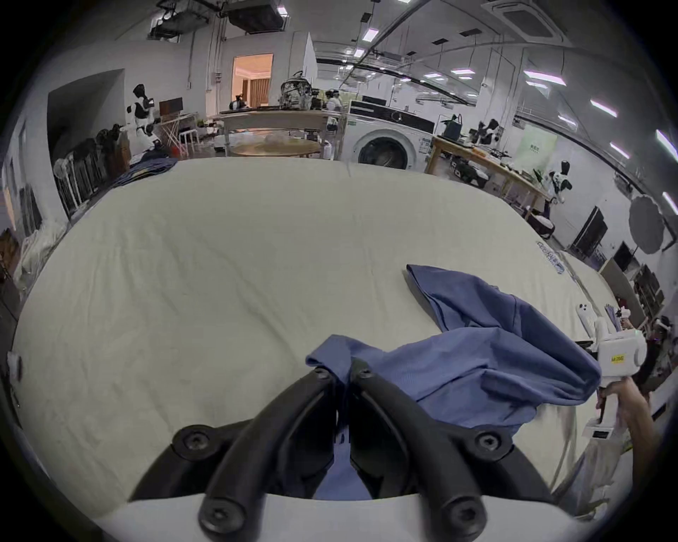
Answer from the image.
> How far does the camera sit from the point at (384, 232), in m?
0.408 m
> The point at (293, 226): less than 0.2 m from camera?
nope
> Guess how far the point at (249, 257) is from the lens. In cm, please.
30.0 cm
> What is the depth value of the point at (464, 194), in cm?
74.0 cm
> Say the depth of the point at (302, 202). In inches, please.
17.7 in
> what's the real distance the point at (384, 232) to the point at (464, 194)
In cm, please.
62.1 cm
